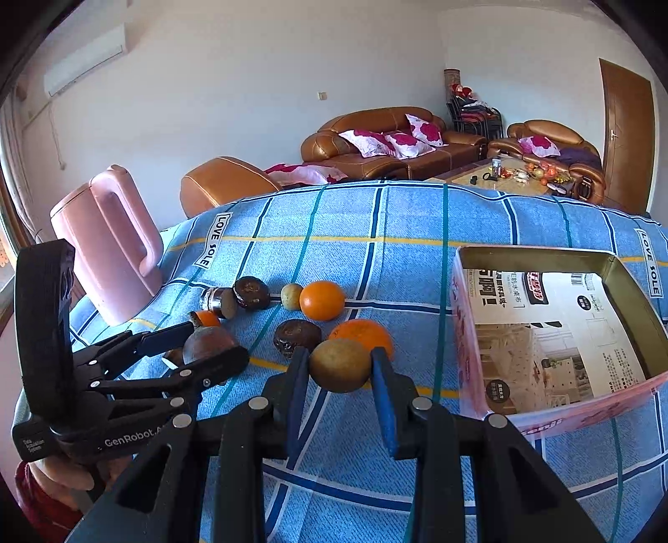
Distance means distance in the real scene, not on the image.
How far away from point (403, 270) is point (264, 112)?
2.354 metres

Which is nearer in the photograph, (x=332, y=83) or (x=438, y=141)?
(x=332, y=83)

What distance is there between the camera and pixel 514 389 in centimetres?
13.6

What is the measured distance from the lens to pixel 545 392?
126 mm

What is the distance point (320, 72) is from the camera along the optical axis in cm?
191.6

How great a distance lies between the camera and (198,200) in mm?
1084

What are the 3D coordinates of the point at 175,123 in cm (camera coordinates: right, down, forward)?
(-130.6, -132.6, 145.1)

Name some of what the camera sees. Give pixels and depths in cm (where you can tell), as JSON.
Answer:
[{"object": "open pink tin box", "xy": [463, 334], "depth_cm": 15.3}, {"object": "pink kettle", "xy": [104, 259]}, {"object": "small tan round fruit", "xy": [340, 364], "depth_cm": 10.7}]

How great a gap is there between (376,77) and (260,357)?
10.820ft

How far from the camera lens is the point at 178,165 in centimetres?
164.4

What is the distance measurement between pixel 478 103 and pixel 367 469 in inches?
158.59

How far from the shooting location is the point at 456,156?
2171 mm

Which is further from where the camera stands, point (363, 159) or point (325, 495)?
point (363, 159)

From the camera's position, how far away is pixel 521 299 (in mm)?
191

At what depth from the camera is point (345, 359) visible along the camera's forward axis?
108 millimetres

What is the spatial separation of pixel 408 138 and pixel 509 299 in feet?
8.058

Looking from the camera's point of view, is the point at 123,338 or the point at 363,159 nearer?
the point at 123,338

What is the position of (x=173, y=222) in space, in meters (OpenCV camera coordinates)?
(-1.405, -0.565, 1.833)
